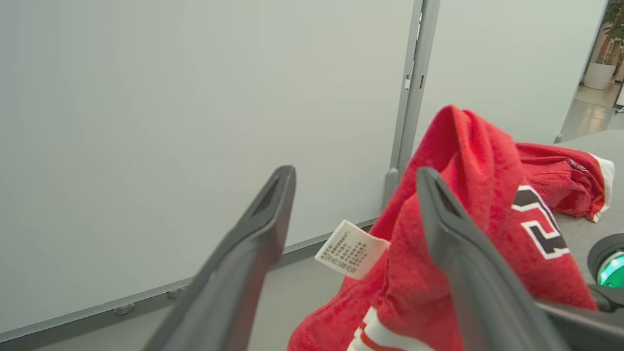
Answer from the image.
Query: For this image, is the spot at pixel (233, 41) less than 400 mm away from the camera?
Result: no
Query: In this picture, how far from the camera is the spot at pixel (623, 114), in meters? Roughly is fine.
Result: 3.01 m
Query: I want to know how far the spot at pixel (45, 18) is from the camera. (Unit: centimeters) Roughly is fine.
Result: 42 cm
